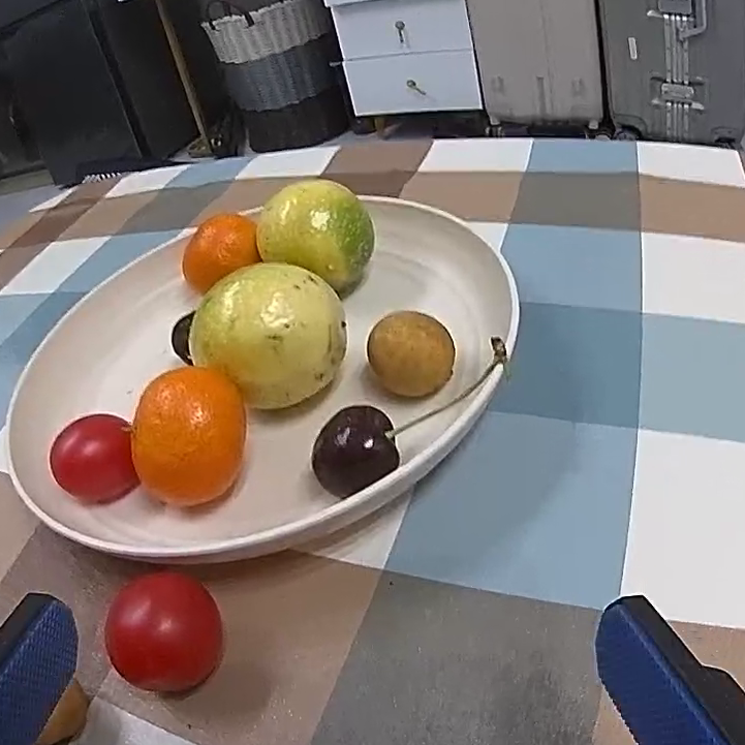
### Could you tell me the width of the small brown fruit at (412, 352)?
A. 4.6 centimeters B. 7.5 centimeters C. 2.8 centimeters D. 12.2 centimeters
C. 2.8 centimeters

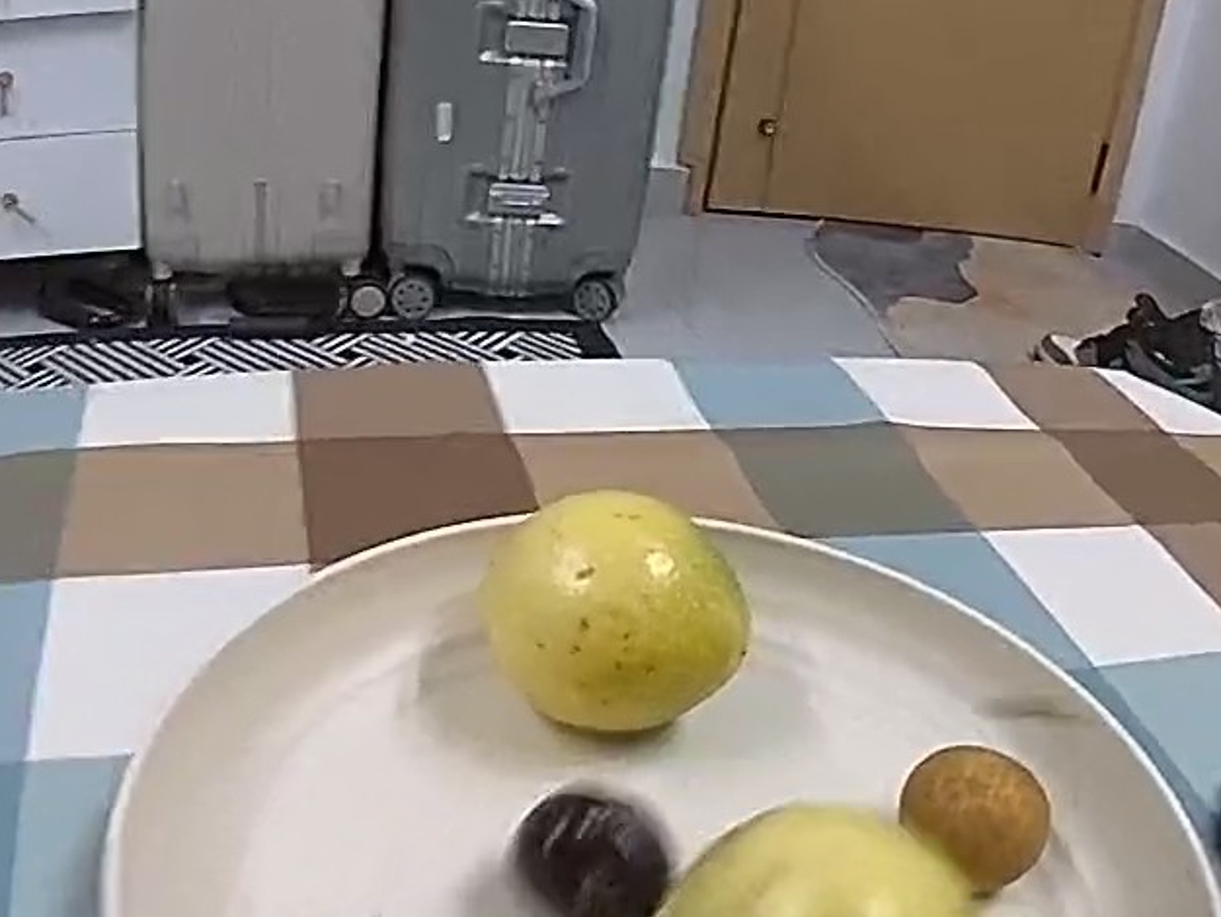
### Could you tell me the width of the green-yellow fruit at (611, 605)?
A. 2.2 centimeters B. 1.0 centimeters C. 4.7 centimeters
C. 4.7 centimeters

